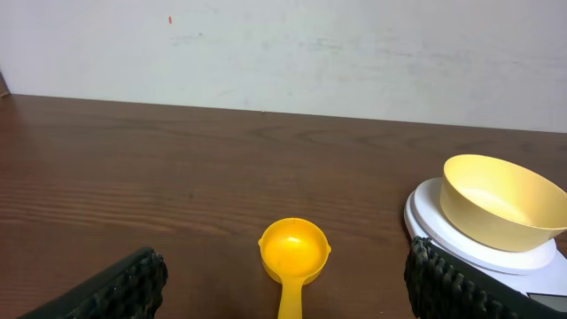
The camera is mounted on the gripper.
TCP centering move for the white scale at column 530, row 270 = 229 mm to the right / 137 mm down
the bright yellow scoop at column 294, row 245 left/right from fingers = 9 mm to the right
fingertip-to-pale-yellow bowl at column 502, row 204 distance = 343 mm
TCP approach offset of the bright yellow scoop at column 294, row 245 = 154 mm
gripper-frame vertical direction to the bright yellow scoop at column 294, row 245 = down
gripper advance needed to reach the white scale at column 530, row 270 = 123 mm
